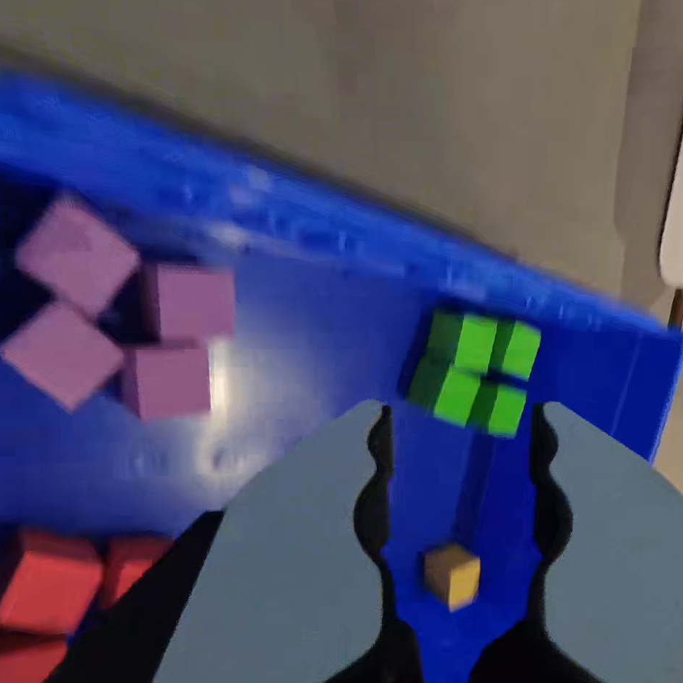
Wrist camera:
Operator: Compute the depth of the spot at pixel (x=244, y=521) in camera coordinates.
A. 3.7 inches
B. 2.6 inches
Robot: A
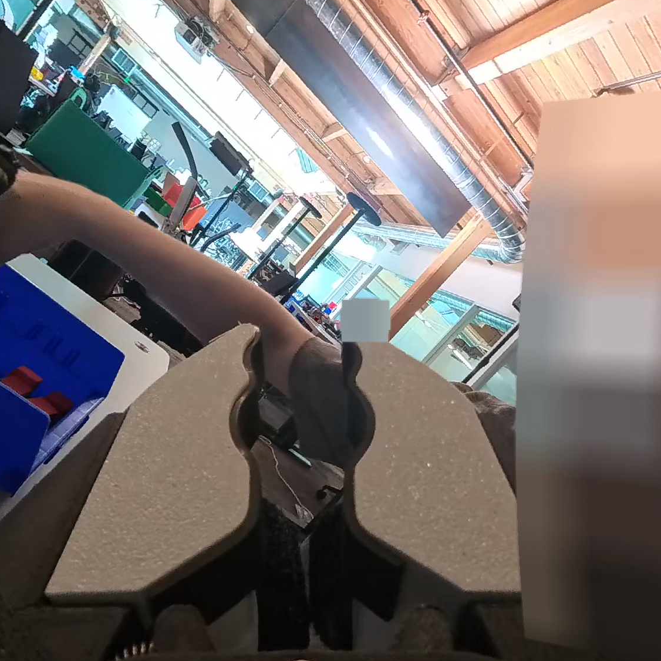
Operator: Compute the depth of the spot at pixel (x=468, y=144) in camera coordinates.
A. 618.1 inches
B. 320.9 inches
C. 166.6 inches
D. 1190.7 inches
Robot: C
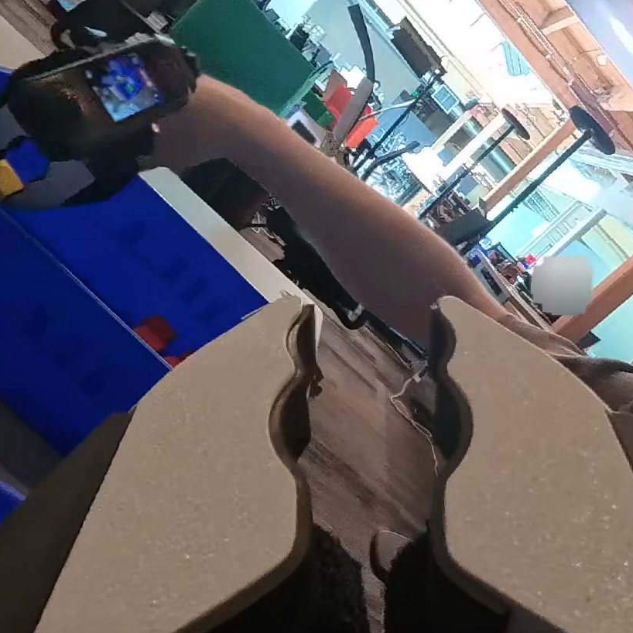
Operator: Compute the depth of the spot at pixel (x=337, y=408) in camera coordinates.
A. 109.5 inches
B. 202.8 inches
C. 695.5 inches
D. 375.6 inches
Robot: A
